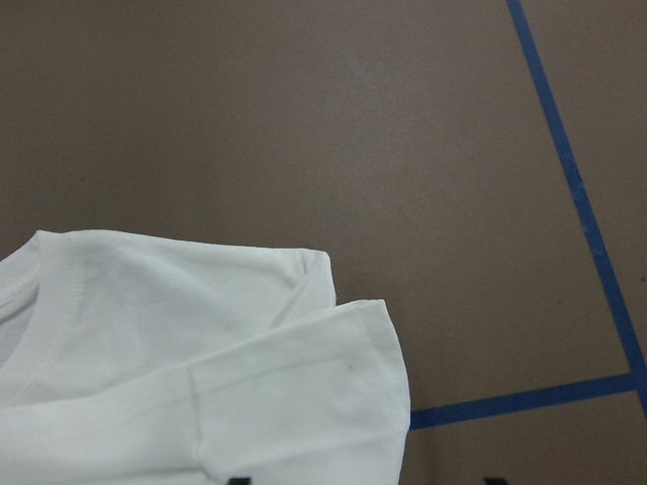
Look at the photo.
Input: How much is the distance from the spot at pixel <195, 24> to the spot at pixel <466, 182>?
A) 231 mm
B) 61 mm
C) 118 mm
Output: A) 231 mm
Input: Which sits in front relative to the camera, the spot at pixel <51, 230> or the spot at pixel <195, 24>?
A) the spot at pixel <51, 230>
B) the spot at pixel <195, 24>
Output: A) the spot at pixel <51, 230>
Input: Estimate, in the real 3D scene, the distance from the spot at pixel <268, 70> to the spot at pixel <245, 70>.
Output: 17 mm
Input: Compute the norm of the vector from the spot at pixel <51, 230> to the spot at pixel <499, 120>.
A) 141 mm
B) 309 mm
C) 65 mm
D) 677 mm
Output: B) 309 mm
